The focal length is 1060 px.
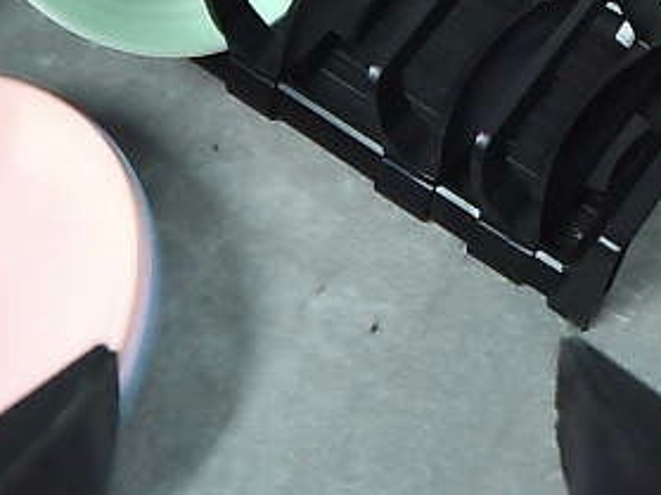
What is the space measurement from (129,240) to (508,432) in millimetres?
144

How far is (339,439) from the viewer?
1.245ft

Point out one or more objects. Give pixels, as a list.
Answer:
- rack [503,81]

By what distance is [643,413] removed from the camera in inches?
4.03

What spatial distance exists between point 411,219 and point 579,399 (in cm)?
29.5

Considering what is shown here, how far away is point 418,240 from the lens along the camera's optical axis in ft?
1.316

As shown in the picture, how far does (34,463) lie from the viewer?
0.321 ft

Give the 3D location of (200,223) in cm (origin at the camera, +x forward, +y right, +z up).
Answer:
(41.1, -5.0, 0.9)

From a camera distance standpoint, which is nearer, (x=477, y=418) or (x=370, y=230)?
(x=477, y=418)

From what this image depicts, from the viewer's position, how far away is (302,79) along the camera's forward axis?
0.404 metres

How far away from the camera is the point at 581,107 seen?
36.8 cm

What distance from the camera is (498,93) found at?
382 millimetres

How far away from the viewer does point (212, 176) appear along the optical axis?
417 millimetres

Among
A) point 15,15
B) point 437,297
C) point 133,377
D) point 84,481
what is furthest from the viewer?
point 15,15

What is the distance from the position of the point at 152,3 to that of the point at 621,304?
0.202 metres

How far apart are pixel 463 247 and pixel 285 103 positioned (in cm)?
8.7

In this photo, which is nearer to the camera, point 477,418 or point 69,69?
point 477,418

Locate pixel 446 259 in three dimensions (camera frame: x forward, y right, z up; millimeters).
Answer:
(398, 43, -4)
